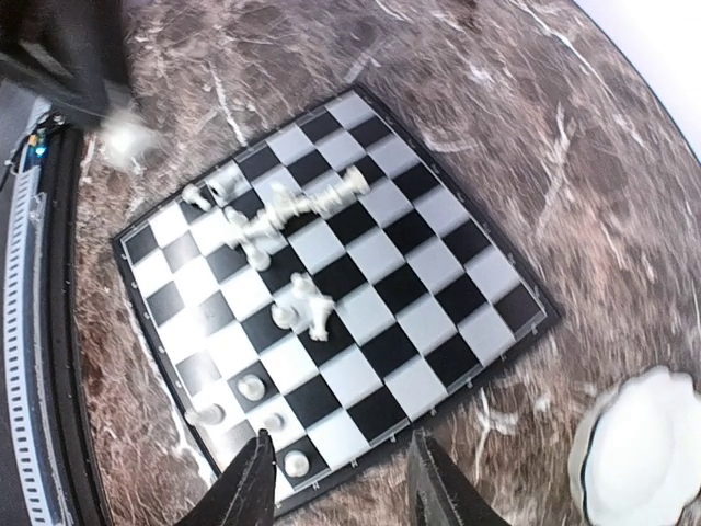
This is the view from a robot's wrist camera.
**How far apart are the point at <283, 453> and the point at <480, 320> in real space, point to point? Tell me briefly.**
It comes to 168 millimetres.

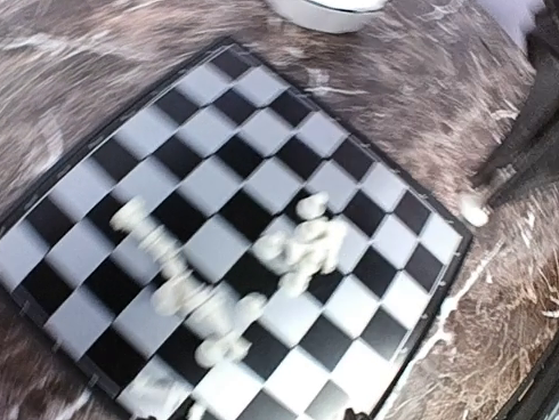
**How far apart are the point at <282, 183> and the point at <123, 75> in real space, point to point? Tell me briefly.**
It comes to 164 millimetres.

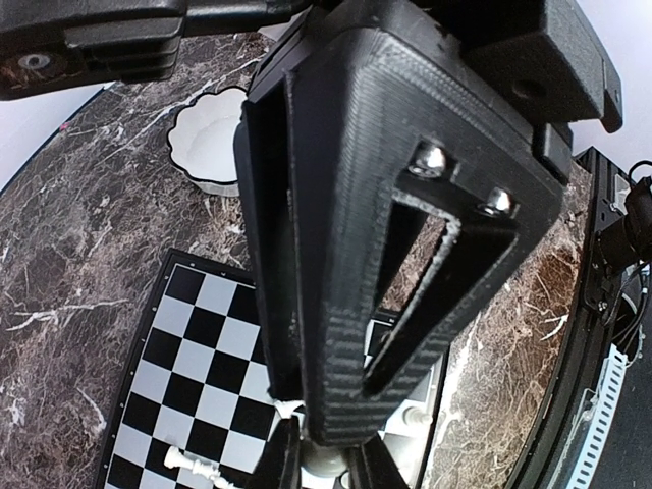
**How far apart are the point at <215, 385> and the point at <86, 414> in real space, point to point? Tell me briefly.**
It comes to 145 millimetres.

